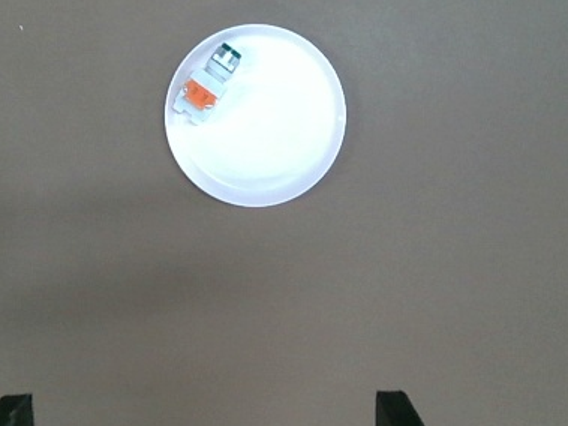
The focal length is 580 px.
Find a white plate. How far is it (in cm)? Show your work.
Location: (272, 138)
Edge pixels: (255, 24), (255, 206)
Apparent span = 206 - 24 = 182 px
Real span ≈ 18.4 cm
Distance from the camera = focal length * real span / apparent span = 580 * 18.4 / 182 = 58.6 cm
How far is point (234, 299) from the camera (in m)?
0.634
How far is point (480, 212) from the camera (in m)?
0.615
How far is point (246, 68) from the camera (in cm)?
59.5
